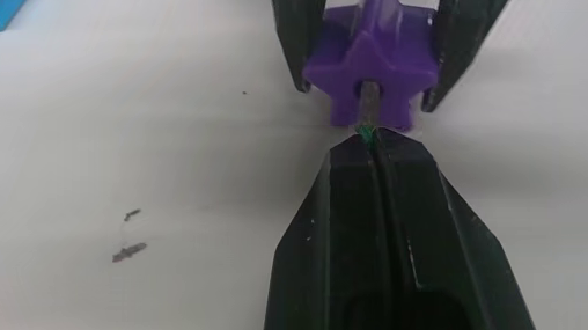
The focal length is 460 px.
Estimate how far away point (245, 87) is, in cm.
13.5
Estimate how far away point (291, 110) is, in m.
0.13
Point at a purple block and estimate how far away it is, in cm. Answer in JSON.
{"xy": [374, 39], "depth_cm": 10.3}
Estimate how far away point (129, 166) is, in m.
0.12
